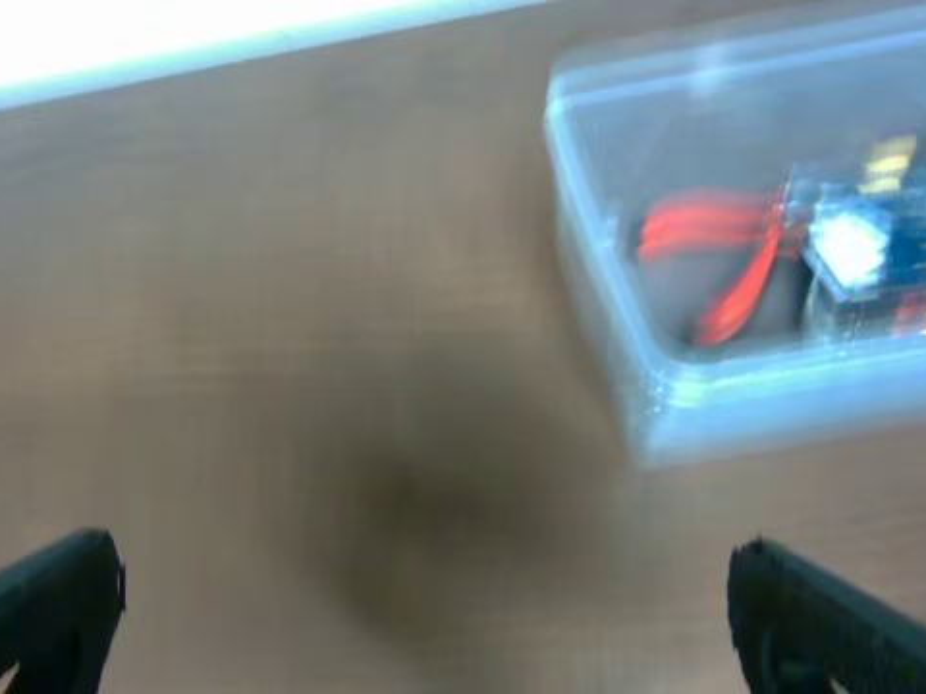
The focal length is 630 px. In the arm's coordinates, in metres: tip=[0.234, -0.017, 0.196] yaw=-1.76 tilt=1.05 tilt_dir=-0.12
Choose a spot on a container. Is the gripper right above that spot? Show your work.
Container: pixel (703, 108)
Going straight down, the gripper lands at: (478, 692)
Offset right in the picture ≈ 0.134 m
Offset up in the picture ≈ 0.270 m
Picture right, in the arm's axes = (cos(yaw), sin(yaw)) = (cos(-1.76), sin(-1.76)) = (-0.188, -0.982)
Picture up, in the arm's axes = (-sin(yaw), cos(yaw)) = (0.982, -0.188)
Move = offset right * picture right + offset up * picture up = 0.134 * (-0.188, -0.982) + 0.270 * (0.982, -0.188) = (0.240, -0.182) m
Goal = tip + move = (0.234, -0.017) + (0.240, -0.182) = (0.474, -0.199) m
Length of the move = sqrt(0.240^2 + (-0.182)^2) = 0.301 m
Lined up (within 0.02 m)? 0.301 >= 0.02, so no
